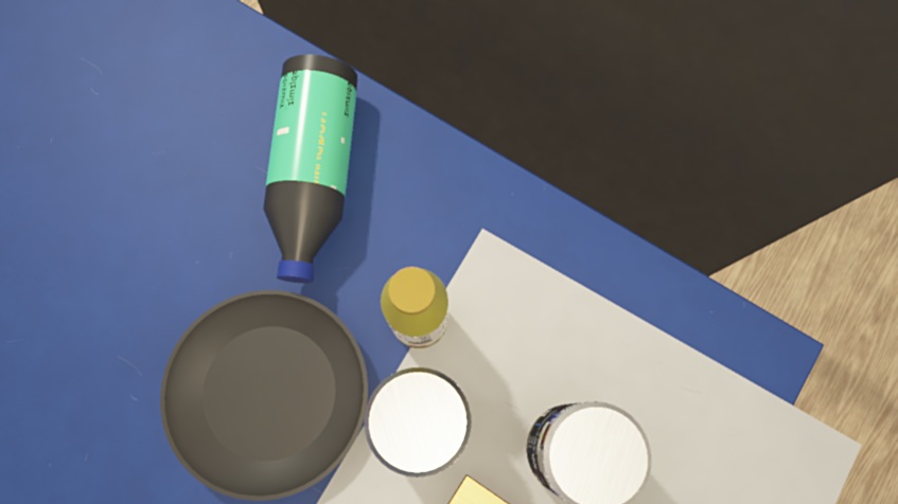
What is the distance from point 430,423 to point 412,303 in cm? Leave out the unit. 8.8
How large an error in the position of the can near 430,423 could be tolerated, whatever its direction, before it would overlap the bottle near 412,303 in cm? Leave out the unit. 2.3
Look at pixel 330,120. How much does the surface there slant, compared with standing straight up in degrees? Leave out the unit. 54
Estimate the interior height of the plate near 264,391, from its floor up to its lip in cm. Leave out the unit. 1.6
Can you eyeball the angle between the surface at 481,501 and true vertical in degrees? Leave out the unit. 90
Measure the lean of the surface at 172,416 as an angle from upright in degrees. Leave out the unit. 50
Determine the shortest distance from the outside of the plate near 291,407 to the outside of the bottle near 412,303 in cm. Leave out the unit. 3.1
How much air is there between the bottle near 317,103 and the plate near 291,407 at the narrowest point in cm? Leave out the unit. 0.9
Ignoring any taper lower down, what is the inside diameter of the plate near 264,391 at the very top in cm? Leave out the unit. 16.1
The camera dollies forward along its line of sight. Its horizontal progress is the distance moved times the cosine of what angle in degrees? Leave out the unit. 77
